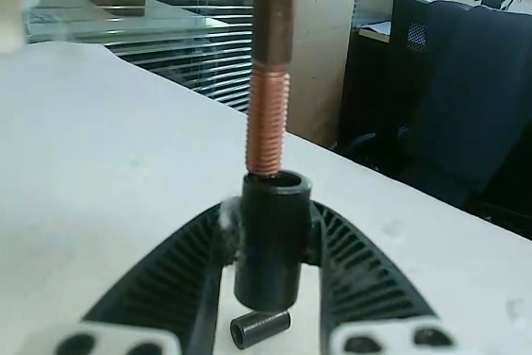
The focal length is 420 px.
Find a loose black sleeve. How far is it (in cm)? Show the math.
Location: (259, 329)
Endpoints: (232, 336), (289, 314)
Apparent size = sqrt((289 - 232)^2 + (336 - 314)^2) = 61 px
Real size: about 3.9 cm
Depth = focal length * real size / apparent size = 420 * 3.9 / 61 = 26.9 cm
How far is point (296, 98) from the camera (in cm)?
161.4
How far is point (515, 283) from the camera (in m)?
0.364
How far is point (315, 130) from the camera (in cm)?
188.1
